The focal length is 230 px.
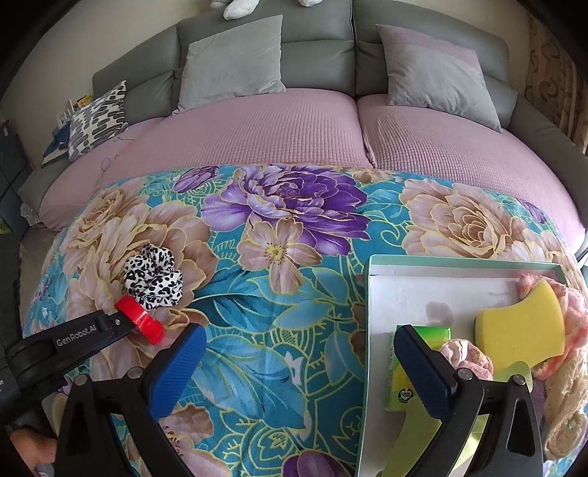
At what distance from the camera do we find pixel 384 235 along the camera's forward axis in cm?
22.0

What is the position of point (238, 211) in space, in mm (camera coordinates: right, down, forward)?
(-70, -56, 255)

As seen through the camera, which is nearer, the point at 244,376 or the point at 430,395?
the point at 430,395

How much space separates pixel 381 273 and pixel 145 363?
0.234m

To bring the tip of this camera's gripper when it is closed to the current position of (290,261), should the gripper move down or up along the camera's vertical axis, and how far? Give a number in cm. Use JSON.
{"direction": "up", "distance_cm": 3.4}

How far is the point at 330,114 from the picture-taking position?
1.441ft

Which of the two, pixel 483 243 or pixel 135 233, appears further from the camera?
pixel 135 233

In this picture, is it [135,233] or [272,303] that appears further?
[135,233]

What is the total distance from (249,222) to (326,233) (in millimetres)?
86

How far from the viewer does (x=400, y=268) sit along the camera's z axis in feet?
0.591

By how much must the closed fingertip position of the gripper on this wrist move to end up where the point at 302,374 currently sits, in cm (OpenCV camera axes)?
(0.2, 5.0, 2.4)

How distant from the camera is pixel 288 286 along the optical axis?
0.648ft

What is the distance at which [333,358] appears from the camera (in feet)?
0.521

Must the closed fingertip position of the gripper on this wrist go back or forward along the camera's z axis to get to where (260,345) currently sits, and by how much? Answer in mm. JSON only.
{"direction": "forward", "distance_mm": 40}

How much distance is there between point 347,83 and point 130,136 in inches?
33.75

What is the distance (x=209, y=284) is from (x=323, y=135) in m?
0.331

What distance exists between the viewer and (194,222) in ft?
0.827

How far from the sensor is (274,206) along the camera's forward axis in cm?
25.5

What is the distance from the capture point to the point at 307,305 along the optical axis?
0.611 feet

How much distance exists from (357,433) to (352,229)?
188 mm

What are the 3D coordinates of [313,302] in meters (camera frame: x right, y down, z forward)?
(0.013, 0.036, 0.187)

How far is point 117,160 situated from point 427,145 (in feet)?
2.588

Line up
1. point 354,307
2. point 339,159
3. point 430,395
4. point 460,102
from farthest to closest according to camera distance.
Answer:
1. point 460,102
2. point 339,159
3. point 354,307
4. point 430,395

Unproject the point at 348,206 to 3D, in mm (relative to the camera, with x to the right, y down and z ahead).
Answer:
(56, -59, 245)

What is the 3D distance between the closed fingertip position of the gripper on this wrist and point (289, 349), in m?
0.050

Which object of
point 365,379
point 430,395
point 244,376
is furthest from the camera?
point 244,376

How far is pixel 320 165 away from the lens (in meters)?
0.311
